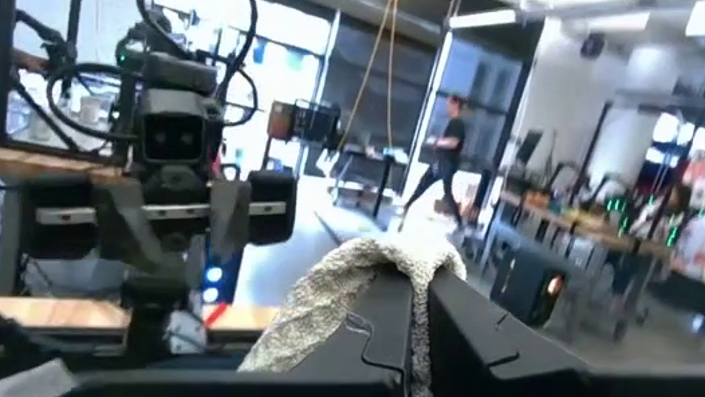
- Depth of the surface at (496, 259) from the viewer (m)? No need to be exact.
- 3.9 m
- Is the surface at (504, 181) nearer the camera than the surface at (500, 91) is?
- yes
- Which object, the surface at (455, 120) or the surface at (83, 334), has more distance to the camera?
- the surface at (455, 120)
- How far is the surface at (666, 141) from me, looking through this camera (m)? No need to be exact.
- 4.0 m
- What's the camera depth reading for the surface at (367, 23) (m)? No need to be exact.
- 4.6 m
